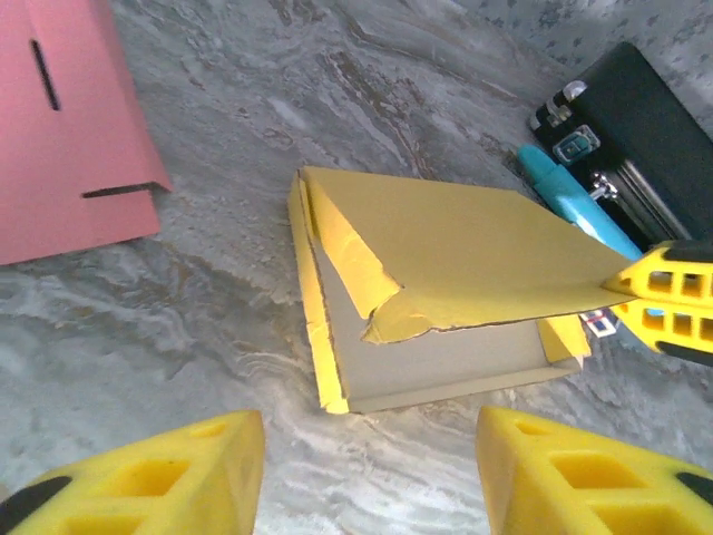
Q1. Would a gripper nudging the pink carton blank straight to the image's closest side edge push it left or right?
Options: left | right
A1. left

Q2. To reach the pink carton blank from the image centre, should the gripper move towards or away from the image's right edge?
Options: away from | towards
A2. away from

